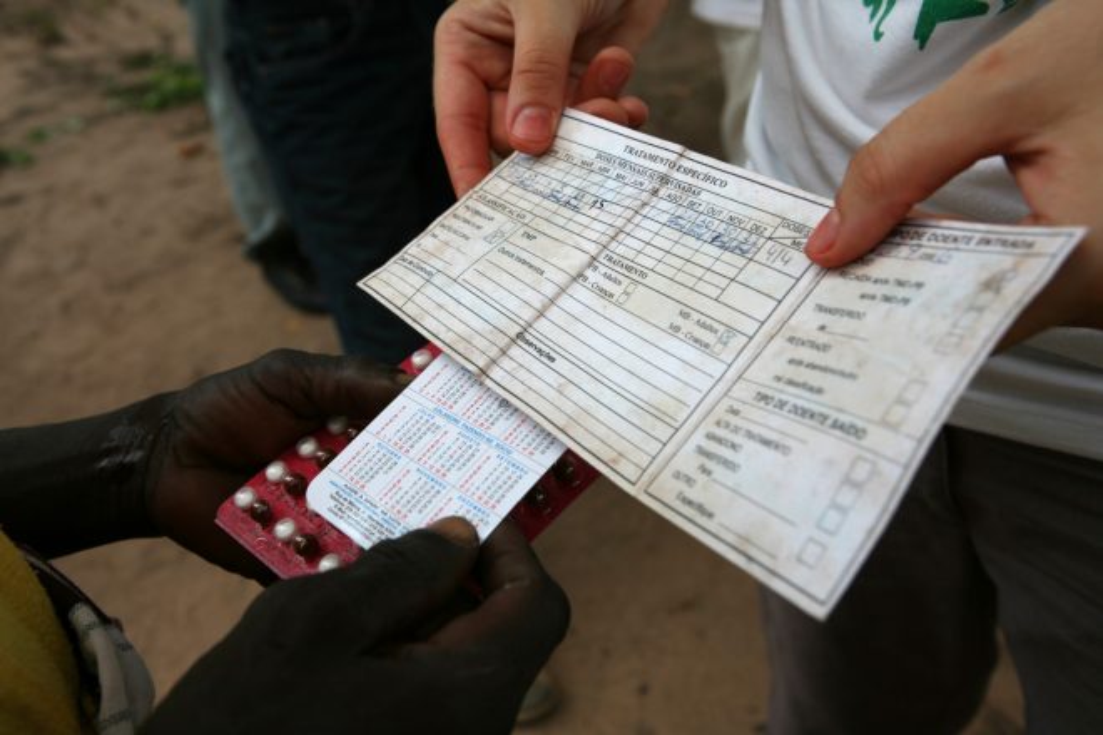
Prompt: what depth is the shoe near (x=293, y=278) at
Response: about 5.0 ft

